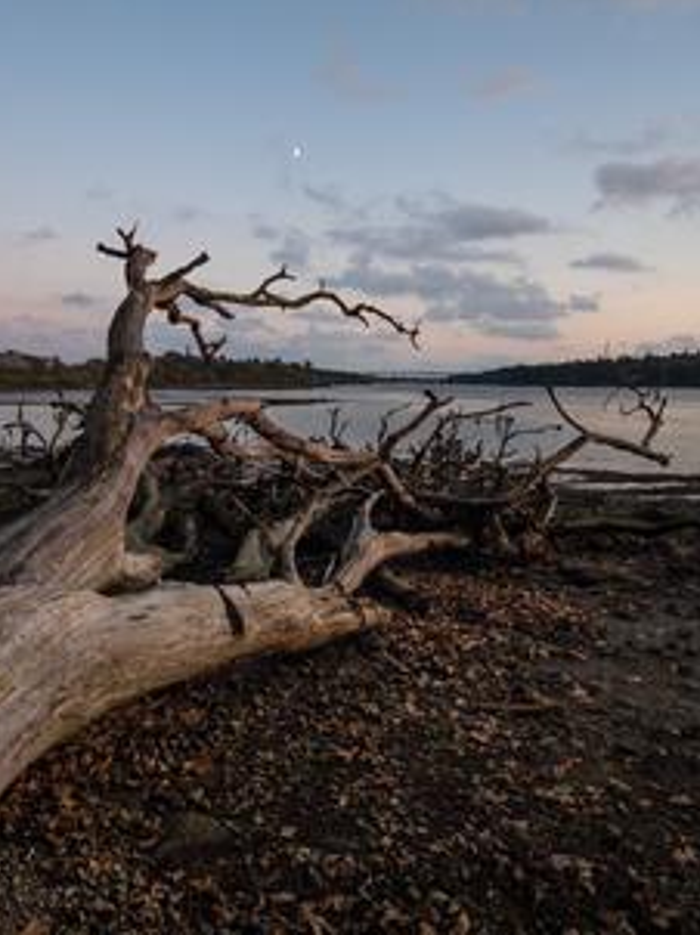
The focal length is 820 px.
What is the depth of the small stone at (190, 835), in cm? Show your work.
Edge pixels: (154, 850), (235, 832)
Actual size: about 38.0 cm
Size in pixels = sqrt((235 - 154)^2 + (850 - 832)^2) = 83 px
Distance = focal length * actual size / size in pixels = 820 * 38.0 / 83 = 375.4 cm
